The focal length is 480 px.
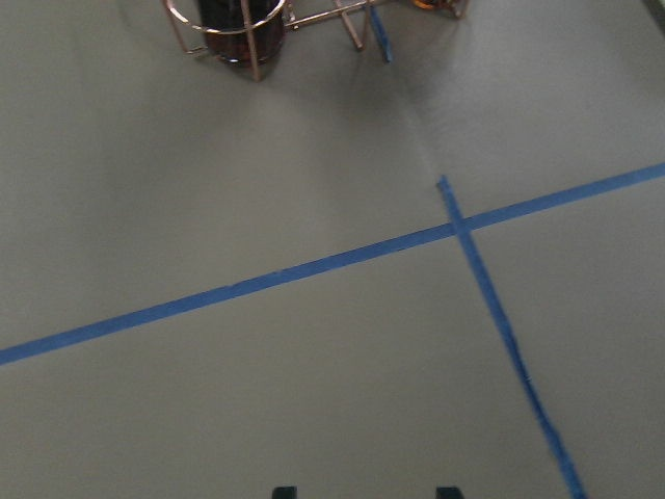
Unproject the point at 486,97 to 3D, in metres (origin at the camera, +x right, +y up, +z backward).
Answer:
(0.118, 0.120, -0.372)

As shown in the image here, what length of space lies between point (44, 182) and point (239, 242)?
150 millimetres

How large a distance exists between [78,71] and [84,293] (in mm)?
179

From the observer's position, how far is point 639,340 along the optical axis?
0.32 m

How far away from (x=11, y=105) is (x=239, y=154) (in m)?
0.18

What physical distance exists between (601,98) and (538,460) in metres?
0.27

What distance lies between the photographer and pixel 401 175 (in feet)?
1.15

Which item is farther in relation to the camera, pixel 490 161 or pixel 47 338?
pixel 490 161

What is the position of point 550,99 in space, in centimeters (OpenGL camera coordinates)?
(16.7, 11.8, -37.2)

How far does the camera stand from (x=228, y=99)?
0.37 meters

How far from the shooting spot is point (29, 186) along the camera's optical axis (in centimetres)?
34.6

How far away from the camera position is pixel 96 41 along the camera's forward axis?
15.11 inches

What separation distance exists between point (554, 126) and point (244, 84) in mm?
238

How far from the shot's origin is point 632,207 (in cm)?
34.4

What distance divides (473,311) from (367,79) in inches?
7.62

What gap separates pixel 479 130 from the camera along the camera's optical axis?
1.192 feet

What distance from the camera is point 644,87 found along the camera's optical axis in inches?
14.78

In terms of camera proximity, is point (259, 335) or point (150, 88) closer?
point (259, 335)

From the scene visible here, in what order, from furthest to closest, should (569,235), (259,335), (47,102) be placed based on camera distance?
(47,102) > (569,235) > (259,335)

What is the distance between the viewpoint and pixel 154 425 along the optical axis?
29.9 centimetres

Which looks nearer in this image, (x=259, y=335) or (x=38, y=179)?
(x=259, y=335)

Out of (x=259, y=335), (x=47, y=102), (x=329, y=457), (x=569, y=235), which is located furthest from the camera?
(x=47, y=102)

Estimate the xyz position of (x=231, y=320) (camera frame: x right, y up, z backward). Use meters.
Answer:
(-0.067, -0.045, -0.319)
